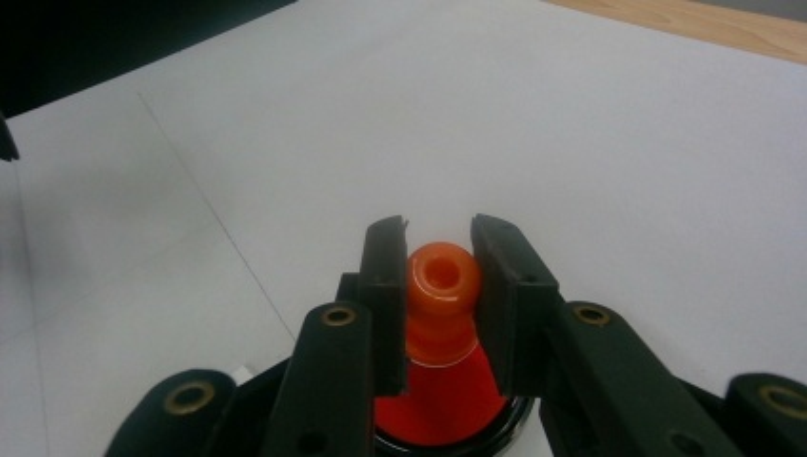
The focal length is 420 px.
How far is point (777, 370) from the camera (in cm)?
13.0
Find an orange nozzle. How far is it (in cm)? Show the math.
Position in the image: (444, 275)
Endpoints: (444, 242), (444, 364)
Size in the image = 364 - 242 = 122 px
Actual size: about 2.8 cm
Depth = focal length * actual size / size in the image = 420 * 2.8 / 122 = 9.6 cm
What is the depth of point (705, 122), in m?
0.21
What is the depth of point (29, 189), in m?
0.27
